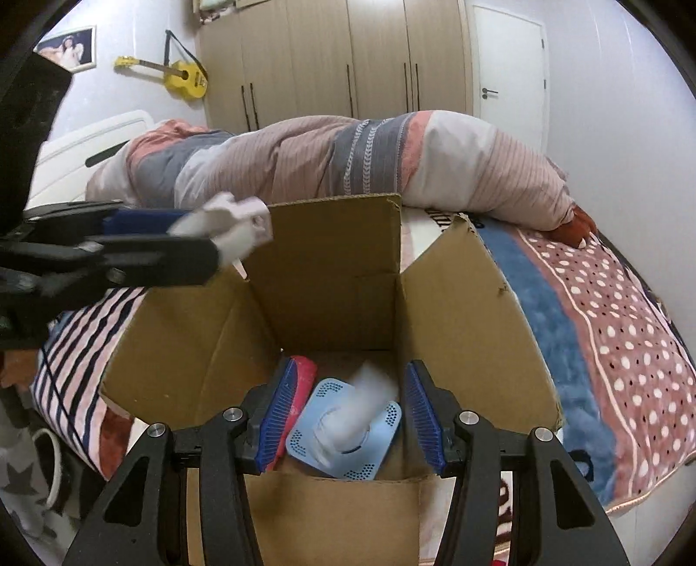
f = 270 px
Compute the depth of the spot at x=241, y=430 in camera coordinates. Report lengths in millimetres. 71
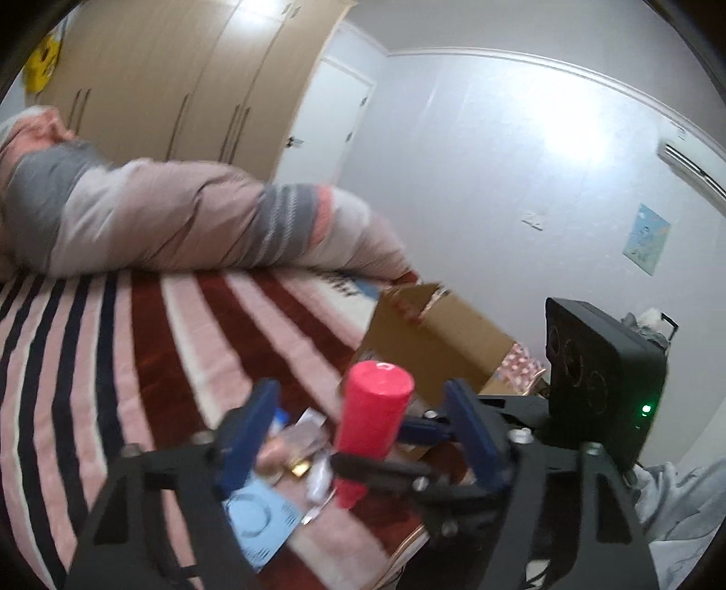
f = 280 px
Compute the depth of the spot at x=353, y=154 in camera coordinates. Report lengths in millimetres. 2814
